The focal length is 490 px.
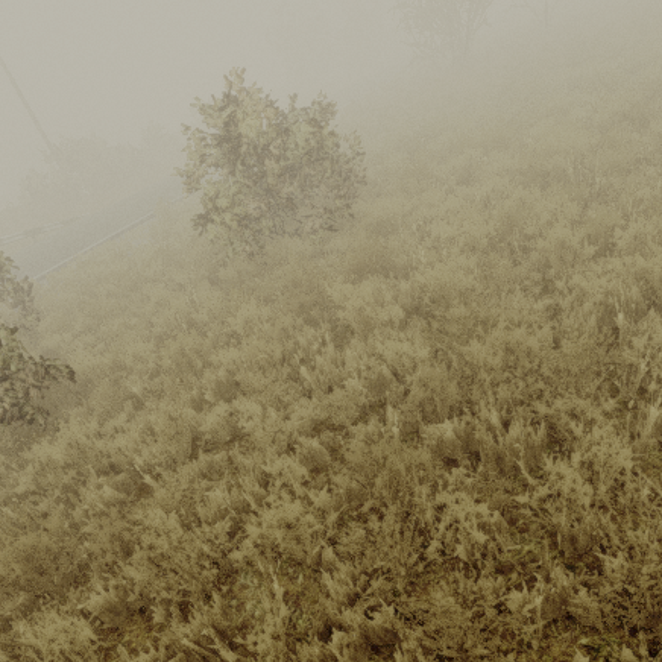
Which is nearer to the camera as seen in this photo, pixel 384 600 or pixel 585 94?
pixel 384 600

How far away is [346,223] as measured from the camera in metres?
8.48

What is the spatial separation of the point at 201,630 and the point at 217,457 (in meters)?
1.81

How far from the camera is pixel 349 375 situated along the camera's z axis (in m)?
4.86

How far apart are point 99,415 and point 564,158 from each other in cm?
830

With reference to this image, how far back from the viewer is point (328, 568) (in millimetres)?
3139

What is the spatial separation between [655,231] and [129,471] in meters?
5.69

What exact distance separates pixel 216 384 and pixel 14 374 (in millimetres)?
2564

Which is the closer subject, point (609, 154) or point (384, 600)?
point (384, 600)

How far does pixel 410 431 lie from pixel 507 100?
1227cm

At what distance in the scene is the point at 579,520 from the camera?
2.94 meters

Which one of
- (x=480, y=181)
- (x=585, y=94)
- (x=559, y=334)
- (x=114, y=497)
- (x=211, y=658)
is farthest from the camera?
(x=585, y=94)

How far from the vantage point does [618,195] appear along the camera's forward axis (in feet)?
22.5

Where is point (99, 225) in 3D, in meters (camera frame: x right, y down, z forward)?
(-8.78, -3.88, 18.31)

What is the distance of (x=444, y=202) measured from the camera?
7.83 metres

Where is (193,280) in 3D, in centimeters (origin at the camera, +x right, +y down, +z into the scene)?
(-263, -91, 921)

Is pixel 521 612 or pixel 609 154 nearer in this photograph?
pixel 521 612

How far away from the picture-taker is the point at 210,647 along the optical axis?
9.31 ft

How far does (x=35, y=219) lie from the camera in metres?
26.6

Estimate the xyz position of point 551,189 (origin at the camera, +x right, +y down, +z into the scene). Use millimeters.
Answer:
(2919, -1836, 7017)

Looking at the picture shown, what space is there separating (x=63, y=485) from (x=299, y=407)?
255 centimetres

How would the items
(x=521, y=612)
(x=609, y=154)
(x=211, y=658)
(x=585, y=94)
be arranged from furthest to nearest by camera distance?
(x=585, y=94) → (x=609, y=154) → (x=211, y=658) → (x=521, y=612)

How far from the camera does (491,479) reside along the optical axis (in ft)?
11.7
